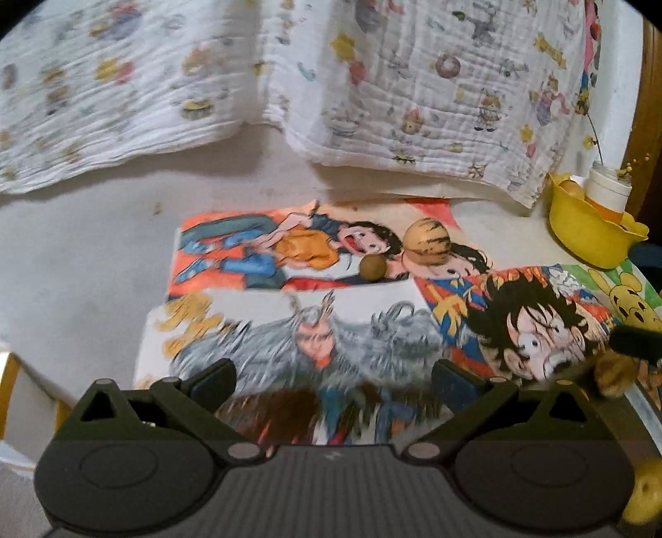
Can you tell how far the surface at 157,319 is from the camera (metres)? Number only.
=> 0.221
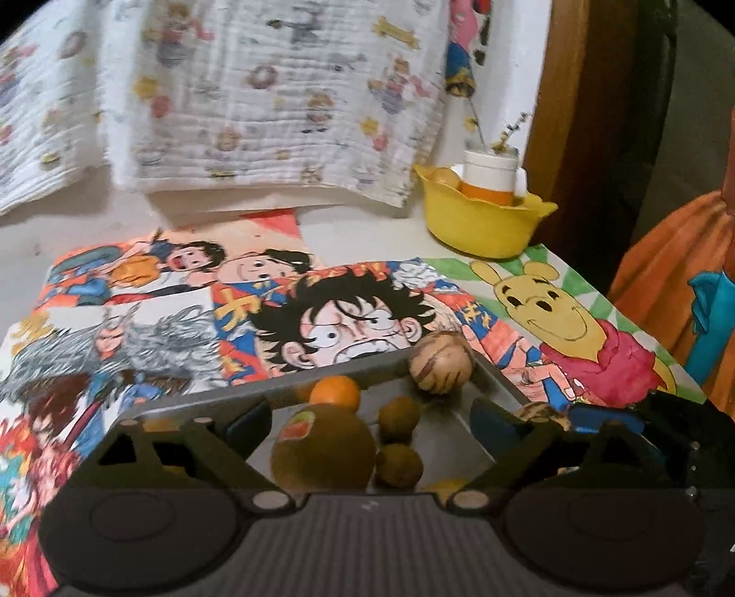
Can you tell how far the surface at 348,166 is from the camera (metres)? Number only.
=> 0.448
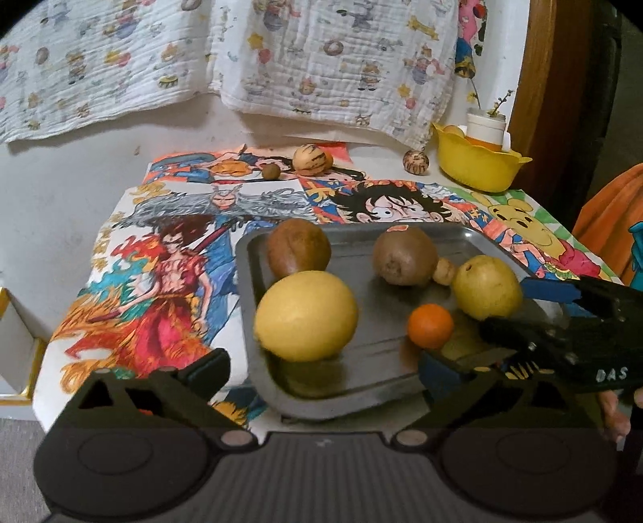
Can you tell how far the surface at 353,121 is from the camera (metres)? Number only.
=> 0.513
